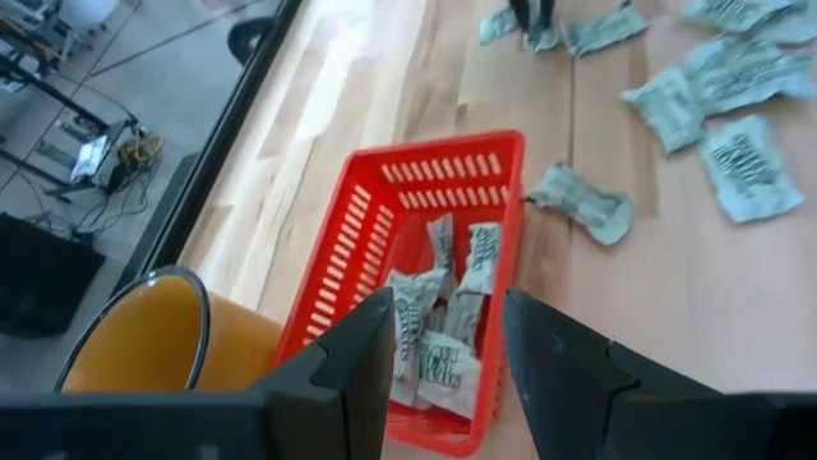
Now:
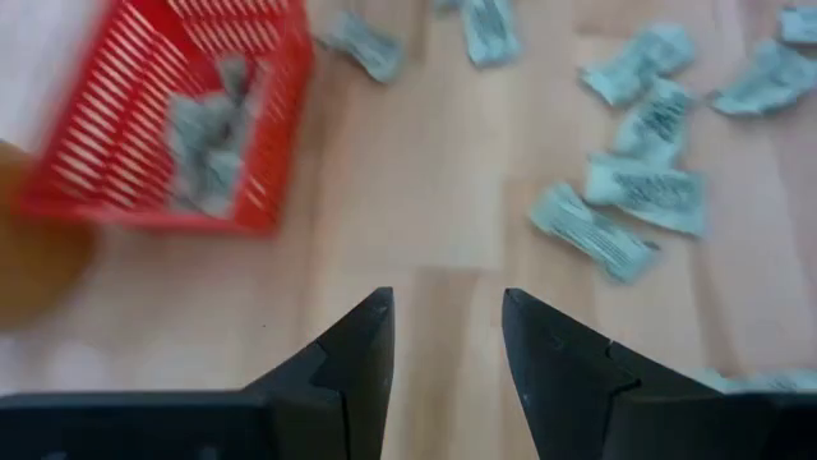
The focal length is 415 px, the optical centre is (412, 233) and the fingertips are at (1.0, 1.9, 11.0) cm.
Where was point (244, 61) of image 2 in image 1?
[451, 220]
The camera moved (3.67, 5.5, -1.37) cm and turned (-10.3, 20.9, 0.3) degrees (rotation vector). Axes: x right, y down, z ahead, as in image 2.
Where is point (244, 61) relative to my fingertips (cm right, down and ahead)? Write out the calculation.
Same point in image 1: (451, 220)
Lens distortion: small
Corrected for the turn = (451, 220) rotated by (10.3, -20.9, -0.3) degrees = (295, 142)
Shift in y = 142 - 61 = 81 px
Pixels from centre = 142 - 233 = -91 px
Depth = (focal length × move down - pixels from centre × move ahead) / shift = (415 × 5.5 - (-91) × (-1.37)) / 81 = (2282.5 - 124.67) / 81 = 2157.83 / 81 = 26.6 cm
Right of the camera = (x - centre x) × depth / focal length = (244 - 412) × 26.6 / 415 = -10.8 cm
Down from the camera = (y - centre y) × depth / focal length = (61 - 233) × 26.6 / 415 = -11.0 cm
Offset = (right, down, depth) - fingertips = (-10.8, -11.0, 26.6) - (1.0, 1.9, 11.0) = (-11.8, -12.9, 15.6) cm
Between the fingers? no
